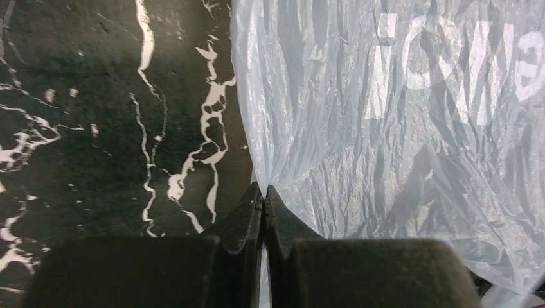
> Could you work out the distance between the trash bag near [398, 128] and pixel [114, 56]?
Looks like 0.234 m.
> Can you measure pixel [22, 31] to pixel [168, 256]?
Looks like 0.179 m.
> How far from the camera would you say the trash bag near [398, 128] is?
Maybe 0.256 m.
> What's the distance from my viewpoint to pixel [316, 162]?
Pixel [316, 162] sits about 0.229 m away.
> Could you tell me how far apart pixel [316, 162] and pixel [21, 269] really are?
Looks like 0.219 m.
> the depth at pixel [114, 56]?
I'd estimate 0.161 m.
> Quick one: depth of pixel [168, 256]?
It's 0.032 m away.
